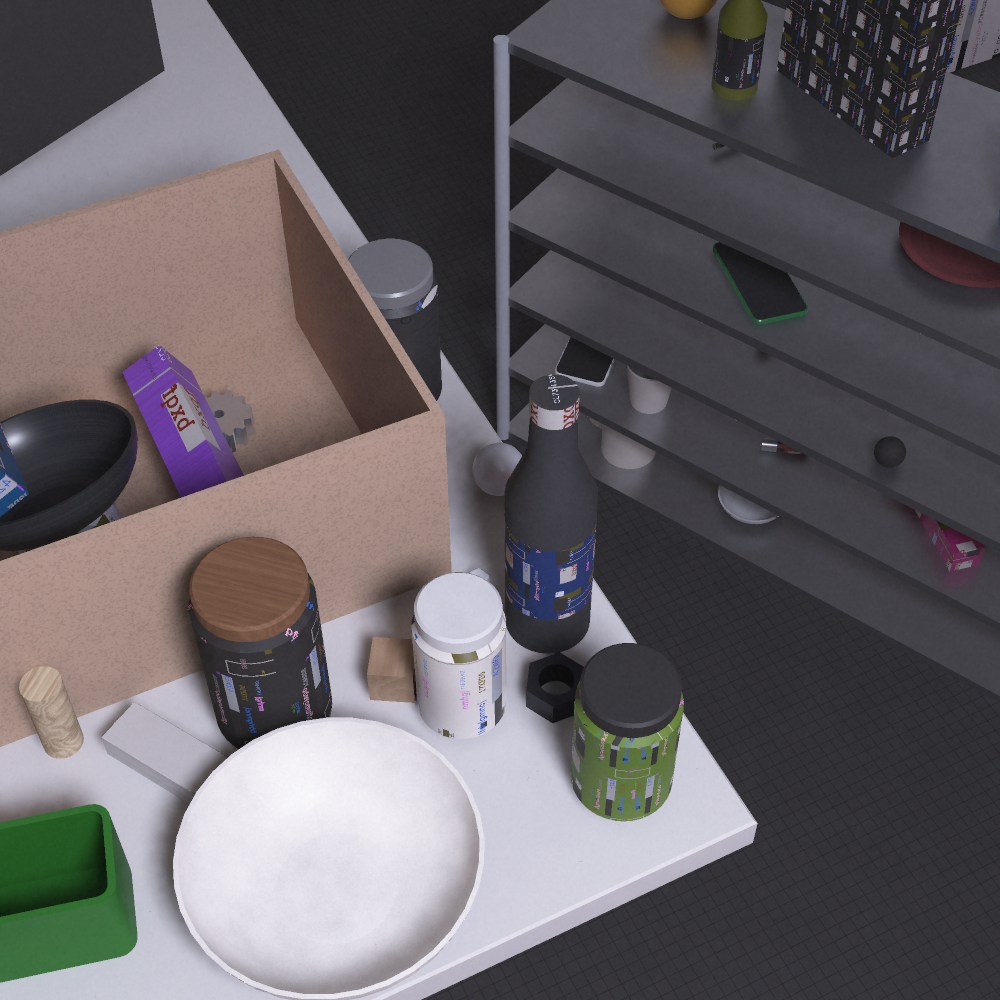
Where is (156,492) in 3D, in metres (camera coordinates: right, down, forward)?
(-0.258, -0.006, 1.220)

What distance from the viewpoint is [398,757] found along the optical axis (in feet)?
3.400

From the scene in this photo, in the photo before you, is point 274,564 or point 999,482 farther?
point 999,482

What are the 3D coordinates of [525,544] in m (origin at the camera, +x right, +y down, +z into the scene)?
(0.016, 0.029, 1.043)

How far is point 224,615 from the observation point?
3.187 ft

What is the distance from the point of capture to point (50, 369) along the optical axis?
49.61 inches

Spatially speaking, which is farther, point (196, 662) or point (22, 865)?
point (196, 662)

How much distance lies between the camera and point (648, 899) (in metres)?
2.006

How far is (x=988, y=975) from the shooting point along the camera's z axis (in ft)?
6.369

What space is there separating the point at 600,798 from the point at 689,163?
1182 mm

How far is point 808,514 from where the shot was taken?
219.9 cm

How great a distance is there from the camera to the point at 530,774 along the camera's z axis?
1068 millimetres

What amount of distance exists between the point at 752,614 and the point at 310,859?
1346 millimetres

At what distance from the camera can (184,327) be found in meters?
1.291

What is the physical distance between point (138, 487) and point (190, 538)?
22.2 cm

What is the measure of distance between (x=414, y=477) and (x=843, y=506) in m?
1.248
